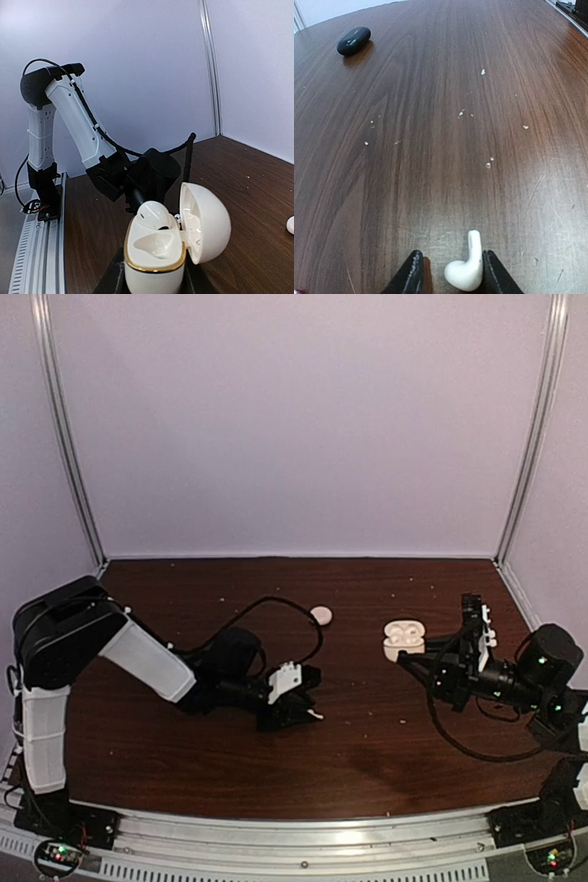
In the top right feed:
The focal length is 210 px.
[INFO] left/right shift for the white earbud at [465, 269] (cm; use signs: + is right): 0.6
